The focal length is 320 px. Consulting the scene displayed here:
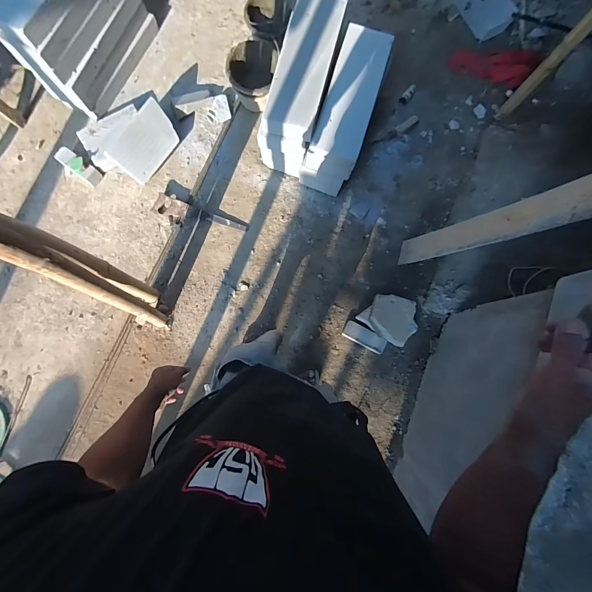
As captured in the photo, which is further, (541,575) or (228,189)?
(228,189)

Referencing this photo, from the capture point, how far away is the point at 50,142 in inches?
60.18

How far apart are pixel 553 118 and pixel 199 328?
73.44 inches

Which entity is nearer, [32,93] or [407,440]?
[407,440]

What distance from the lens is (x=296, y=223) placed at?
4.957 ft

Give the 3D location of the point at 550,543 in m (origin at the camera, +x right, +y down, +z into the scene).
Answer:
(0.496, 0.484, 0.629)

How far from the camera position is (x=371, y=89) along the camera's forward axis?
4.211ft

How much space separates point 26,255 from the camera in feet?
2.028

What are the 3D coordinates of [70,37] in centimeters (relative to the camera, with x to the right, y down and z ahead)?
(-91.2, -104.2, 128.0)

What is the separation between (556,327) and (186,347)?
135.3 centimetres

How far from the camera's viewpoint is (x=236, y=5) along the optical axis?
1671mm

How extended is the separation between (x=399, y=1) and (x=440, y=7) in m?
0.225

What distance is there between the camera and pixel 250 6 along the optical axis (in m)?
1.477

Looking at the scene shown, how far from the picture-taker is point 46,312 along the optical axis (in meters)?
1.412

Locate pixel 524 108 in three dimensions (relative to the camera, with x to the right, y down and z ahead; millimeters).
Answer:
(1053, -864, 1511)

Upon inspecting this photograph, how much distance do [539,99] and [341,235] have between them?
45.67 inches

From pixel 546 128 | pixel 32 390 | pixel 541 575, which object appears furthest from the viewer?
pixel 546 128

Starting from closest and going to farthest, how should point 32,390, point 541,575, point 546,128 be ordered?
1. point 541,575
2. point 32,390
3. point 546,128

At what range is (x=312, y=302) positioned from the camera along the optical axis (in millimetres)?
1468

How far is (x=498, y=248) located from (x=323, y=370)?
34.08 inches

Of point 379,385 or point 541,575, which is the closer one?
point 541,575

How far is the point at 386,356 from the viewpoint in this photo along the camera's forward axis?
144.5 cm

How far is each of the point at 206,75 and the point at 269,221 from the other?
821mm
